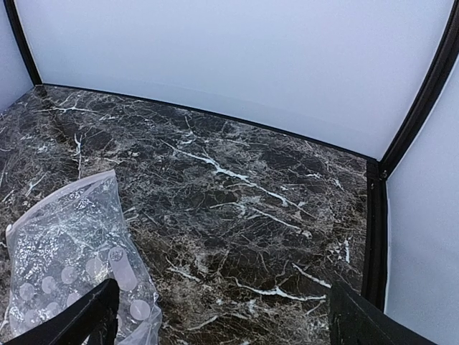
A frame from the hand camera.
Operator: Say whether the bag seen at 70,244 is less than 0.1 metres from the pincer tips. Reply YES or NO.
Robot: NO
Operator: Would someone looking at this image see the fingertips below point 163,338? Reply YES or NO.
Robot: NO
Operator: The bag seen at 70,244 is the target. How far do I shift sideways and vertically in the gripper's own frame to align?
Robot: 0.247 metres left / 0.160 metres down
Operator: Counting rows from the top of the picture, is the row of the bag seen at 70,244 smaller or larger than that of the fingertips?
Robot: smaller
